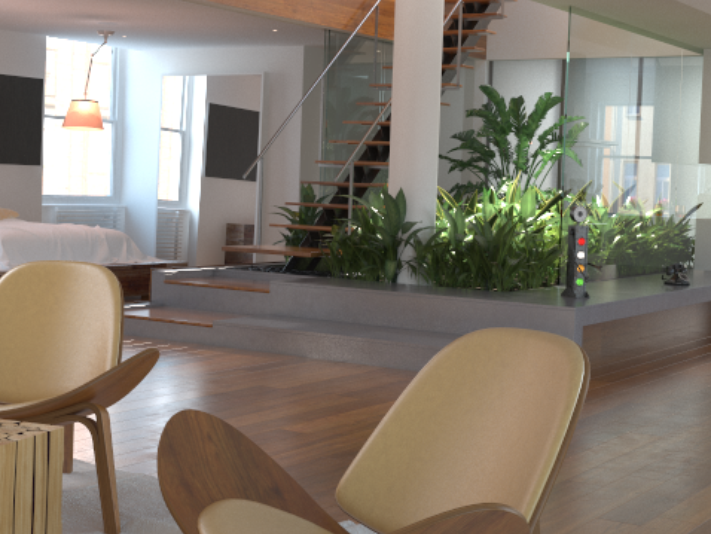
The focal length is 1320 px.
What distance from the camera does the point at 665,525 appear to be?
418 cm

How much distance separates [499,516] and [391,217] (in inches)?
258

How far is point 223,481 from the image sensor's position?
2.74 meters

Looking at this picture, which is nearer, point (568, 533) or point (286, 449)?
point (568, 533)

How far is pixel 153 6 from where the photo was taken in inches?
404

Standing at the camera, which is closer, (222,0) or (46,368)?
(46,368)

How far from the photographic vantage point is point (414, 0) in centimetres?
863

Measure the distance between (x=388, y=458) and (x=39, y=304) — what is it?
1886 mm

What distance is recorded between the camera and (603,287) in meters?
9.01

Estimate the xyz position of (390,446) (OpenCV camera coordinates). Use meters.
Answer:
(0.07, 0.39, 2.87)

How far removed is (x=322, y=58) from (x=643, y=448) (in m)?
8.45

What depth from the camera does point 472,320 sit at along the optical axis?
307 inches

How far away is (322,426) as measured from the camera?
5591 mm

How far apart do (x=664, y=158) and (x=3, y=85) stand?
613 cm

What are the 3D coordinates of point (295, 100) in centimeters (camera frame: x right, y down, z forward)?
(-60, -165, 1301)

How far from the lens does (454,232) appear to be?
876cm

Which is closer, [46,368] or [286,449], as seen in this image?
[46,368]

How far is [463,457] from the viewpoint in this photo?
277 centimetres

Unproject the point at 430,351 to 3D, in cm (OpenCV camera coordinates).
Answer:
(41, 46, 726)

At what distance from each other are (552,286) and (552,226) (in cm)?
47

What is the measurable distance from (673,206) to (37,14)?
5539mm

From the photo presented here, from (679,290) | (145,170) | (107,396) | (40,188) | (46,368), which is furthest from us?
(145,170)

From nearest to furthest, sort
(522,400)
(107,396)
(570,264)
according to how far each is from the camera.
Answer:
(522,400) → (107,396) → (570,264)
